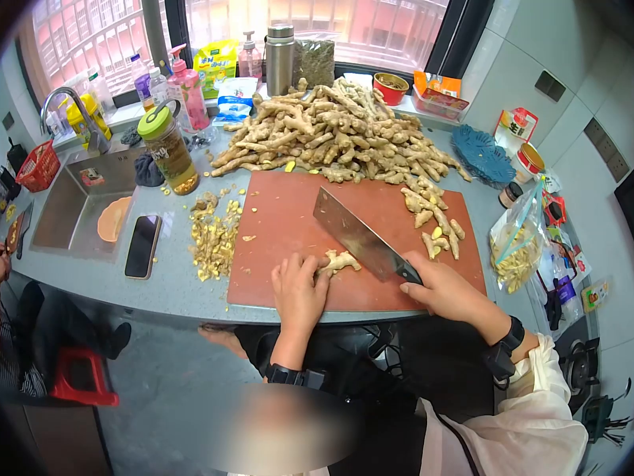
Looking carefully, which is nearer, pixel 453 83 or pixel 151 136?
pixel 151 136

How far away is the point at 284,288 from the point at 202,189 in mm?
316

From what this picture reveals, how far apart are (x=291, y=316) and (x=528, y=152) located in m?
0.90

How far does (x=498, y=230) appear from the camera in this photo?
463 millimetres

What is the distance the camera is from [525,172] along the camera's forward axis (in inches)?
23.03

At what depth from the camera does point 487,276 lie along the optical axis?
46.5cm

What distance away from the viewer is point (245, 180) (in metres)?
0.54

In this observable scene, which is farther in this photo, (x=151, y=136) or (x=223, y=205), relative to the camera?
(x=223, y=205)

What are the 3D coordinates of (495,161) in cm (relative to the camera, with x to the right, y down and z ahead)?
(62.3, -26.8, 65.3)

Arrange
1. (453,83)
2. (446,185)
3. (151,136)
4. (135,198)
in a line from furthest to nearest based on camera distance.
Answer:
1. (453,83)
2. (446,185)
3. (135,198)
4. (151,136)

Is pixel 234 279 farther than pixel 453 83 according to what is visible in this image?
No

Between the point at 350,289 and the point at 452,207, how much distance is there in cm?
33.7

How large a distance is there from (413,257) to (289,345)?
227 mm

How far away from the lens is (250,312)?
0.41 m

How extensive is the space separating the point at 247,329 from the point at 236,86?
730 millimetres

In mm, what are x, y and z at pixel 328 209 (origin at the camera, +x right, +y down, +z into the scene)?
(18, -48, 402)

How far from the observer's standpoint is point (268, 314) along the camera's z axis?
40.8cm

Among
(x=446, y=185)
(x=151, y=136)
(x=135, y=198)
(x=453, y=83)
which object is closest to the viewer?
(x=151, y=136)

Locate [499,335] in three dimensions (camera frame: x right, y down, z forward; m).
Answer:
(0.249, 0.138, 0.246)

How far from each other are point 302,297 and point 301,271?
0.04 meters

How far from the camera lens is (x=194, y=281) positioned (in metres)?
0.42

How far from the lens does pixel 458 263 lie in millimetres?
465

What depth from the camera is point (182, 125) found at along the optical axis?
0.59 meters
